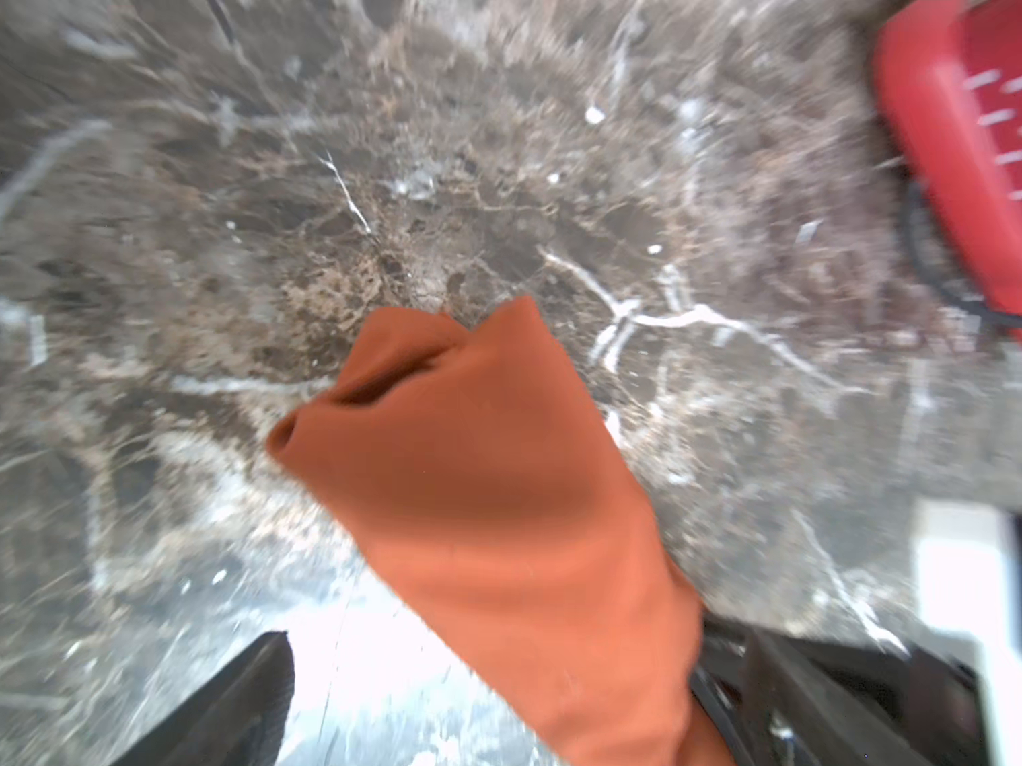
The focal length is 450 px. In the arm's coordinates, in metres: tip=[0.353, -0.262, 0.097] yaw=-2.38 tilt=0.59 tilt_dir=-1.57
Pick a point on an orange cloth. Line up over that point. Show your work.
Orange cloth: pixel (599, 603)
Spot straight below the gripper: (463, 586)
Error right in the picture ~ 0.042 m
Error up in the picture ~ -0.011 m
Picture right, in the arm's axes = (cos(yaw), sin(yaw)) = (cos(-2.38), sin(-2.38)) = (-0.724, -0.690)
Picture up, in the arm's axes = (-sin(yaw), cos(yaw)) = (0.690, -0.724)
Move = error right * picture right + error up * picture up = 0.042 * (-0.724, -0.690) + (-0.011) * (0.690, -0.724) = (-0.038, -0.021) m
Goal = tip + move = (0.353, -0.262) + (-0.038, -0.021) = (0.315, -0.283) m
Length of the move = sqrt((-0.038)**2 + (-0.021)**2) = 0.043 m
Lined up already (within 0.02 m)? 0.043 >= 0.02, so no
